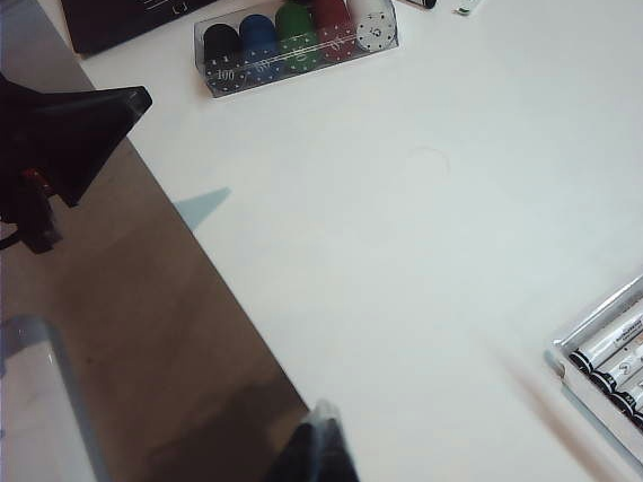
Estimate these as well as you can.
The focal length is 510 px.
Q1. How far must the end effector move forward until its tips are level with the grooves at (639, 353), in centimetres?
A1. 16.9

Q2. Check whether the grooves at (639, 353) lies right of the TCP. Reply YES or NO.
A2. YES.

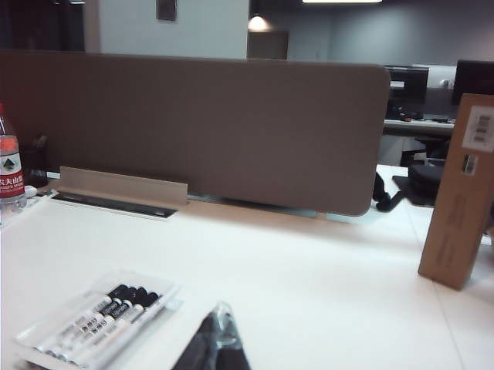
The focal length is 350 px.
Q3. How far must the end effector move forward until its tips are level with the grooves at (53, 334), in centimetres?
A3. 17.3

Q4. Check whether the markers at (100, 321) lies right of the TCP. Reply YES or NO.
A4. NO.

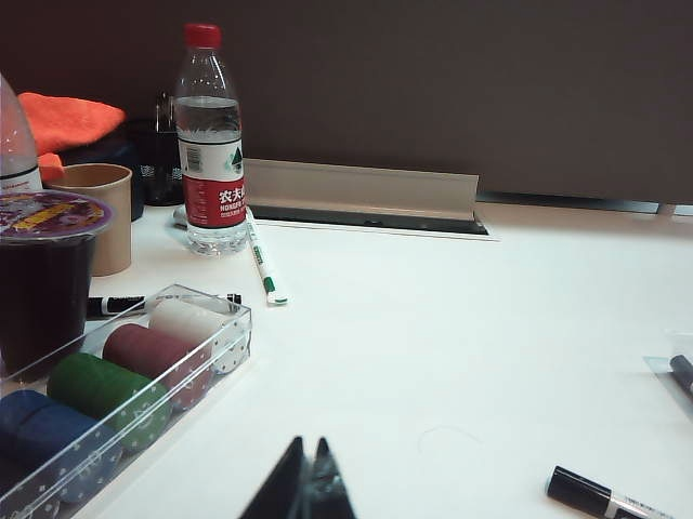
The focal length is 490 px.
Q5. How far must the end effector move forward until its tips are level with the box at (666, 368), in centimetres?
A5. 25.4

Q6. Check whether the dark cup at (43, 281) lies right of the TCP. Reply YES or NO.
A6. NO.

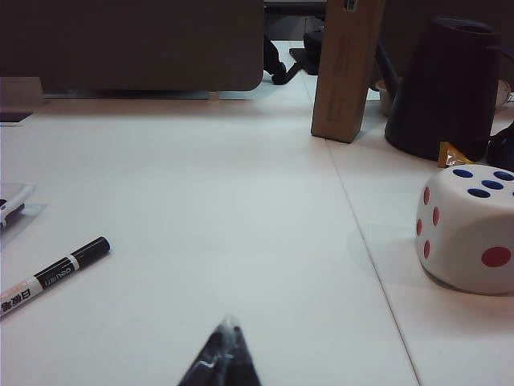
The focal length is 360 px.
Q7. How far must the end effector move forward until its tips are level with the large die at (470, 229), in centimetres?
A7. 16.2

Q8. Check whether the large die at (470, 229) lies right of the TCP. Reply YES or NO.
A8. YES.

